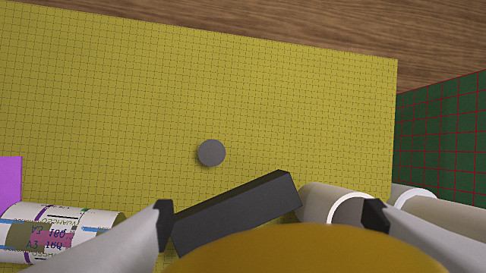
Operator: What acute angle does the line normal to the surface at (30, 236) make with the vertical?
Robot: 11 degrees
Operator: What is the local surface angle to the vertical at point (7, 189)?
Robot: 90 degrees
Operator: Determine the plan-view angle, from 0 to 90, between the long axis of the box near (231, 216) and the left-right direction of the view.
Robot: 22 degrees
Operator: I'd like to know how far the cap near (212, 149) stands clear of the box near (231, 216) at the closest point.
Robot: 40 mm
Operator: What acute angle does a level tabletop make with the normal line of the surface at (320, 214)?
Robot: 1 degree
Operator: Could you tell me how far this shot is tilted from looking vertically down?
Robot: 9 degrees
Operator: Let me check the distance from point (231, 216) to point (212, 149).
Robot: 93 mm
